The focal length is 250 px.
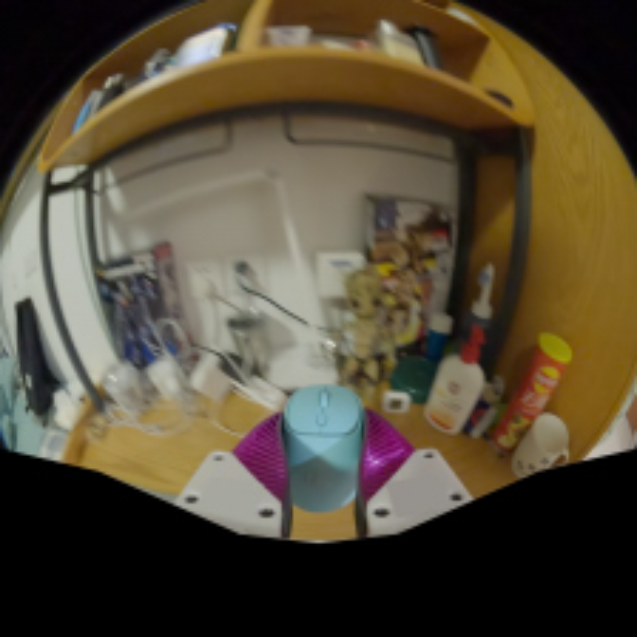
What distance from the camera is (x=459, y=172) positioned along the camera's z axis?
43.3cm

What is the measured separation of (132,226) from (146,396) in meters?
0.388

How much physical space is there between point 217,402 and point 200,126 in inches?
19.78

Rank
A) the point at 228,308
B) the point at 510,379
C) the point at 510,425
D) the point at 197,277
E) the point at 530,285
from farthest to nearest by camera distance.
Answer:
the point at 228,308 > the point at 197,277 > the point at 510,379 > the point at 530,285 > the point at 510,425

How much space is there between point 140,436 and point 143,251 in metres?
0.364

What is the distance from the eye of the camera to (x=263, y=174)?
352 mm

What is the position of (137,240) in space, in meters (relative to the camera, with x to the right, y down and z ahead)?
(-0.412, -0.176, 0.432)

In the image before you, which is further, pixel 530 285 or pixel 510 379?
pixel 510 379

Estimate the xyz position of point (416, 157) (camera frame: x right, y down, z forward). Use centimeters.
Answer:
(21.2, -34.8, 42.7)

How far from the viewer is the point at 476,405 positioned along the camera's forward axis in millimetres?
378

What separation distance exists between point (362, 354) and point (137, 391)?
0.478 meters

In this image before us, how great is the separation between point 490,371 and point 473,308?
15.0cm

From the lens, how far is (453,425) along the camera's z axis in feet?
1.140

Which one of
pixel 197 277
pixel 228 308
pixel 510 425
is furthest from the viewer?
pixel 228 308

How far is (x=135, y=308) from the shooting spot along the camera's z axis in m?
0.424

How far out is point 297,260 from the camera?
1.381 ft

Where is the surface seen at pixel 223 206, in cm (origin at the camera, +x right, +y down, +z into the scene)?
(-19.2, -22.3, 43.7)

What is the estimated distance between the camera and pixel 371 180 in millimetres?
447

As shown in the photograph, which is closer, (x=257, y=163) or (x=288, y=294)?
(x=257, y=163)

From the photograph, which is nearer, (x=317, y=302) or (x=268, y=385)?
(x=268, y=385)

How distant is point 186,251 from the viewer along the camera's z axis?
46.5cm

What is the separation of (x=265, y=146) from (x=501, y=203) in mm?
486

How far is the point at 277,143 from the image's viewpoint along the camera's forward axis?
0.392 metres
